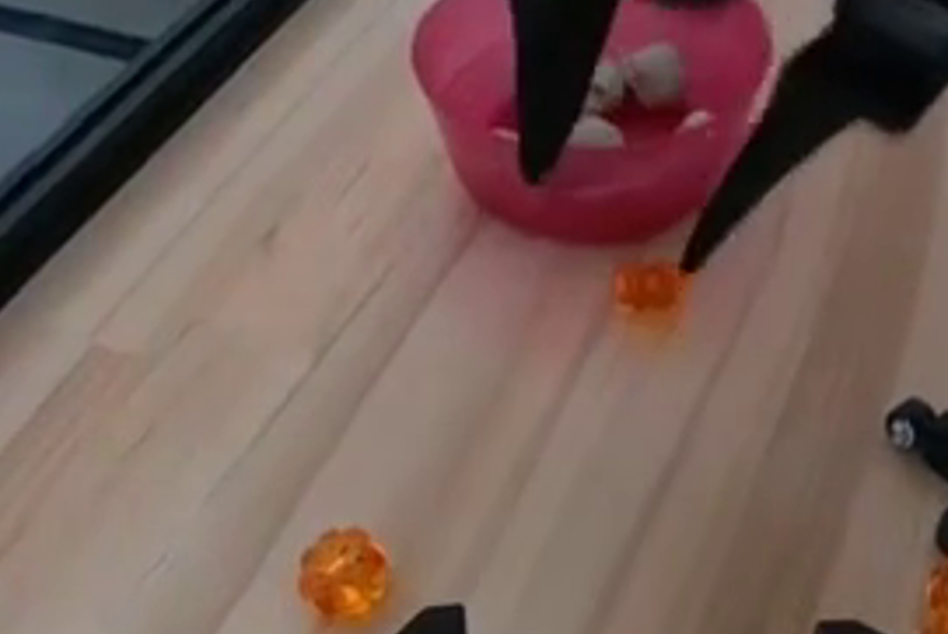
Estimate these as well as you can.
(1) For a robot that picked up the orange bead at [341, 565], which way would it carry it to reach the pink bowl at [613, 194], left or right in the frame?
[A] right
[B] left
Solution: [A]
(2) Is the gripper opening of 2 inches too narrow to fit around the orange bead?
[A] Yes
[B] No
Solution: [B]
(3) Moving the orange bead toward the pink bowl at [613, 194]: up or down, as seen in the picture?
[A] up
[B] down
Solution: [A]
